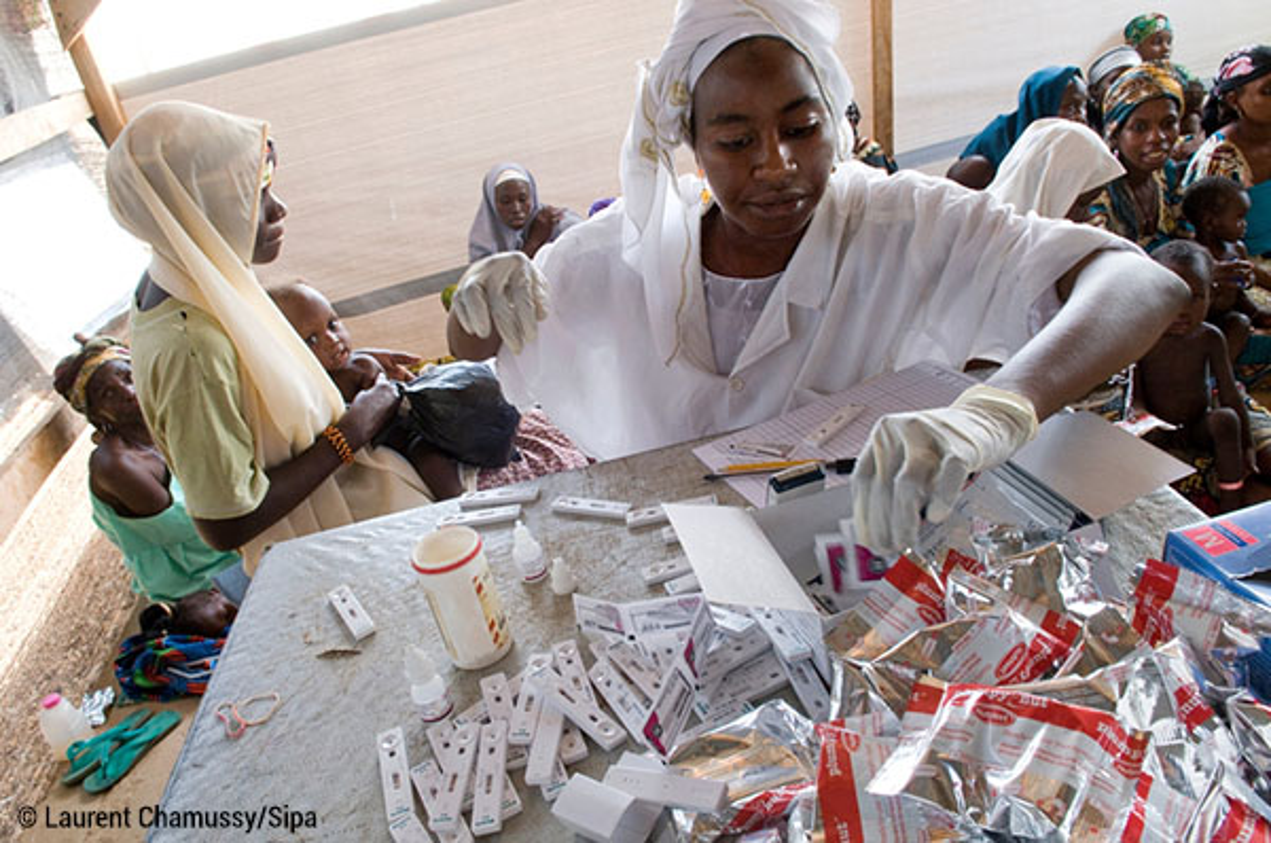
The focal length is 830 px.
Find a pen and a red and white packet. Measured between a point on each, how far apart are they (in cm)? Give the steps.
Pen: at (780, 467), depth ≈ 75.2 cm
Red and white packet: at (890, 611), depth ≈ 50.8 cm
Gap in the image plane ≈ 7.9 cm
Depth gap = 75.2 − 50.8 = 24.4 cm
Total distance = √(gap in the image plane² + depth gap²) = √(7.9² + 24.4²) = 25.6 cm
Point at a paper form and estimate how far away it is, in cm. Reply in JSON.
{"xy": [850, 437], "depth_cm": 76.6}
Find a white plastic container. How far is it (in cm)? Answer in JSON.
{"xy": [462, 596], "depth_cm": 60.0}
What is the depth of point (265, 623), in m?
0.710
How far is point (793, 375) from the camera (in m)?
0.979
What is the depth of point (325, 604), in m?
0.720
